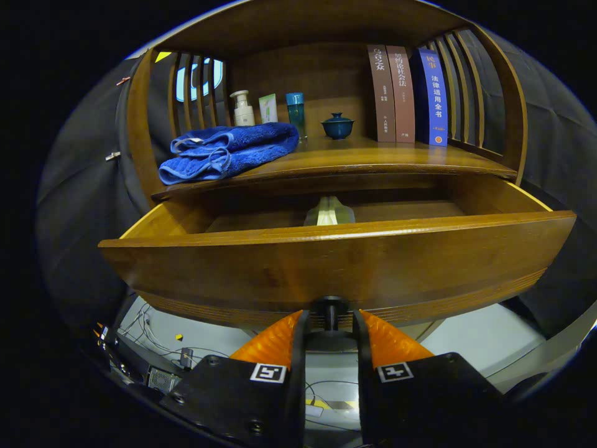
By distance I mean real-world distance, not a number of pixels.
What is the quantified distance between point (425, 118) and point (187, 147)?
418 mm

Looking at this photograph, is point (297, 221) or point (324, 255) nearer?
point (324, 255)

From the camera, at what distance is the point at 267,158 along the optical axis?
26.0cm

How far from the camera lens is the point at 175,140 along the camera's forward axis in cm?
27.0

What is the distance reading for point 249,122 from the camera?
1.326ft

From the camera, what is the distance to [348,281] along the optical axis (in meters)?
0.119

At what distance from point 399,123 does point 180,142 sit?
38.4 cm

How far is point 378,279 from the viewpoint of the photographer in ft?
0.380

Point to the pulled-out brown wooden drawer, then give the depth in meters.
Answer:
(334,261), 0.113 meters

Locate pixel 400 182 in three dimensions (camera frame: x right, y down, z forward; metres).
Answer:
(0.201, -0.099, 0.366)

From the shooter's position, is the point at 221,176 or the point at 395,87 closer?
the point at 221,176

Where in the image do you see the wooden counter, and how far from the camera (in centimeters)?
(365, 155), 22.9 centimeters

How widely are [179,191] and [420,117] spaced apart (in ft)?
1.439

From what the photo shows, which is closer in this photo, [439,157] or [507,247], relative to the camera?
[507,247]

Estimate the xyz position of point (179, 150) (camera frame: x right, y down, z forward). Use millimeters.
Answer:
(-196, -133, 265)

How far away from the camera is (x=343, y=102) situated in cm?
42.7

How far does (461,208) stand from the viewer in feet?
0.909

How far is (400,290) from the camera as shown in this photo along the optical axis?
118 millimetres

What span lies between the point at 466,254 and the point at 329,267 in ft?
0.301
